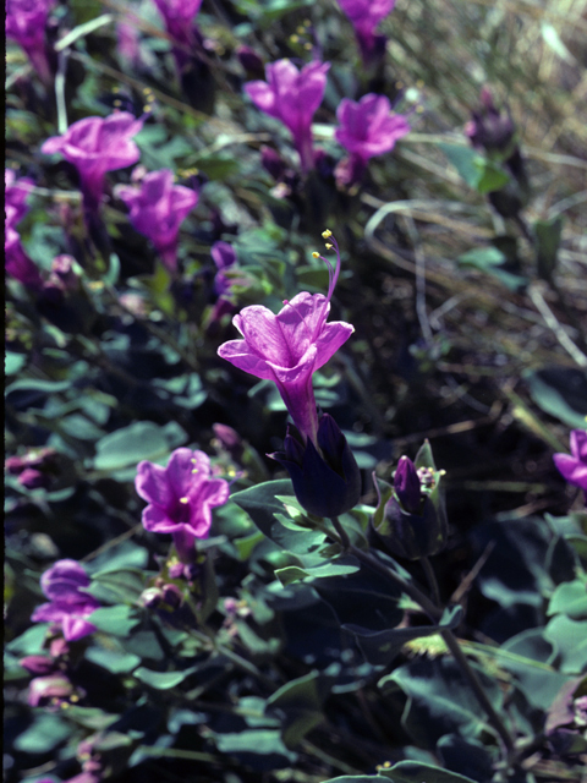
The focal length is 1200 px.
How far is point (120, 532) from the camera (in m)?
0.533
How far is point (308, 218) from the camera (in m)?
0.463
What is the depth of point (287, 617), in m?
0.456
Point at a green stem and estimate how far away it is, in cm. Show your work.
Location: (431, 580)
Edge pixels: (424, 558), (438, 606)
Size in pixels = √((438 − 424)² + (606 − 558)²) = 50 px
True size ≈ 1.5 cm
Distance from the camera = focal length × true size ÷ size in pixels = 1200 × 1.5 ÷ 50 = 36.0 cm
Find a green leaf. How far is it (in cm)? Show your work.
Location: (442, 699)
Edge pixels: (380, 683), (498, 710)
Size in pixels = √((498 − 380)² + (710 − 683)²) = 121 px
True size ≈ 4.0 cm
Distance from the camera = focal length × true size ÷ size in pixels = 1200 × 4.0 ÷ 121 = 39.7 cm
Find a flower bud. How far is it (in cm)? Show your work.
Location: (412, 510)
Edge pixels: (406, 558), (426, 443)
Size in pixels = √((426 − 406)² + (558 − 443)²) = 117 px
True size ≈ 3.3 cm
Distance from the camera = focal length × true size ÷ size in pixels = 1200 × 3.3 ÷ 117 = 33.8 cm
